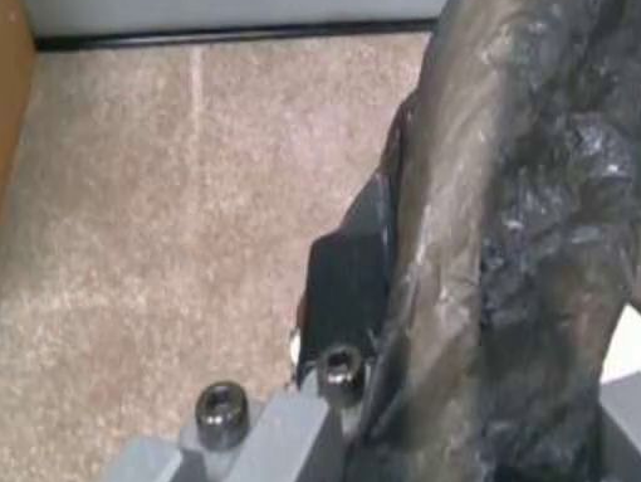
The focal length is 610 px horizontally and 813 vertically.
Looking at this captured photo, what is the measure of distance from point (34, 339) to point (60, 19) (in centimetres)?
30.2

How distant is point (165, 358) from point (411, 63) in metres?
0.398

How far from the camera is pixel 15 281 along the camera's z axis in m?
0.602

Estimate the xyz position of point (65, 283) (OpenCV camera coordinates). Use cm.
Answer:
(-23.4, 2.9, 60.2)

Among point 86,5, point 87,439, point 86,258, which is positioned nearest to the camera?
point 87,439

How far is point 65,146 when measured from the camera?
68.3 centimetres

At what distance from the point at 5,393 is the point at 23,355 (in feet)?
0.092

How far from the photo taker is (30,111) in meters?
0.705

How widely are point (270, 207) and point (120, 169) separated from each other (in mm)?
163

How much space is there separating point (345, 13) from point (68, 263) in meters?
0.374

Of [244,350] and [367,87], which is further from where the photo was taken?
[367,87]

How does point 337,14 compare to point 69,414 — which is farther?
point 337,14

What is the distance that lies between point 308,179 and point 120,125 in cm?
21.4

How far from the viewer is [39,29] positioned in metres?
0.735

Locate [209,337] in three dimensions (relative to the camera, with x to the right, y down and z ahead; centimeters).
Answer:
(-9.7, 6.5, 57.6)

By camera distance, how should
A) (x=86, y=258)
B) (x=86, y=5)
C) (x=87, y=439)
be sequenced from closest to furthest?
1. (x=87, y=439)
2. (x=86, y=258)
3. (x=86, y=5)

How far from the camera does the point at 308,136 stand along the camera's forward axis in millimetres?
697

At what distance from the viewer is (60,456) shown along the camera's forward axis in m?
0.524

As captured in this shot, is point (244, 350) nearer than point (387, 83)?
Yes

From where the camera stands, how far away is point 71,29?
0.739 m

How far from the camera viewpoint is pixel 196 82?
28.96 inches

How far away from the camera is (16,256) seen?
2.018 feet

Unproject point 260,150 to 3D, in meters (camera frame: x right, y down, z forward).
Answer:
(-0.062, -0.074, 0.687)
